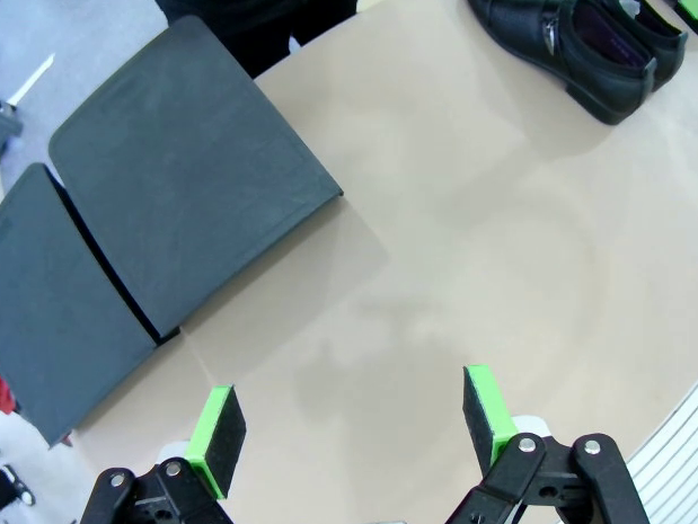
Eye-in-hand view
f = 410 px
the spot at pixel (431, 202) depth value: 39.8 centimeters
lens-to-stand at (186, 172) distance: 34.6 centimeters
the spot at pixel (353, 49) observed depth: 44.3 centimeters
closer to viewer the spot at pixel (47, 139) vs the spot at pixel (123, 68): the spot at pixel (123, 68)
